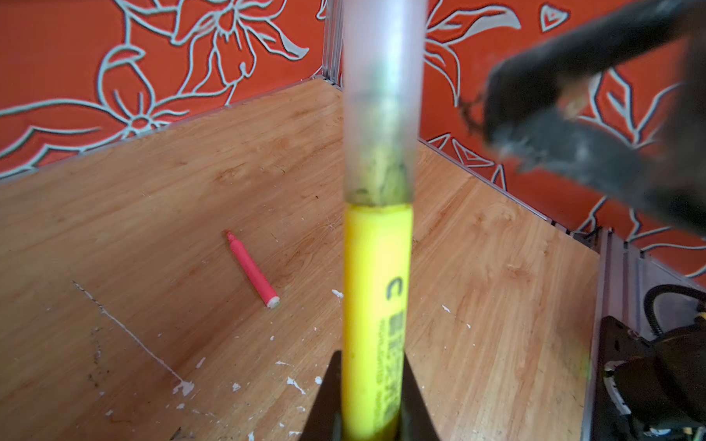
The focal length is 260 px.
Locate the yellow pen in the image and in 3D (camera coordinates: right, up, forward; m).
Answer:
[376, 293], at (0.005, -0.014, 0.053)

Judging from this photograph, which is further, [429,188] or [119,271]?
[429,188]

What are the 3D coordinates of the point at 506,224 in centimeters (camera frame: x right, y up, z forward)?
(27.8, -0.6, 46.4)

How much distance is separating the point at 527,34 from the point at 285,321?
574 mm

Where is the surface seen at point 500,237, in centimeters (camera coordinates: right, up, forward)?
(25.4, -2.6, 44.2)

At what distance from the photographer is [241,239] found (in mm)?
363

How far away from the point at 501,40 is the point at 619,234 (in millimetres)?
423

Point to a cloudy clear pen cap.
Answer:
(382, 90)

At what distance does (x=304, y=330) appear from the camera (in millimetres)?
306

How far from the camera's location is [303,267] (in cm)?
35.2

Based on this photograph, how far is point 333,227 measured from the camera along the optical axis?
1.306ft

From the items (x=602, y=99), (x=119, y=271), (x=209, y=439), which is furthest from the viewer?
(x=602, y=99)

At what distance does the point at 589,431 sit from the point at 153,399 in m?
0.452

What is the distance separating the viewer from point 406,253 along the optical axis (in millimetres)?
54

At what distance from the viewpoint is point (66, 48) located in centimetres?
35.5

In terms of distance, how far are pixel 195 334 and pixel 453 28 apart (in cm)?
63.0

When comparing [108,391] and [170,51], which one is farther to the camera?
[170,51]

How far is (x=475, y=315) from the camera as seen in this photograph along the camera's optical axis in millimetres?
349

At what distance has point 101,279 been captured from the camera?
1.000 feet
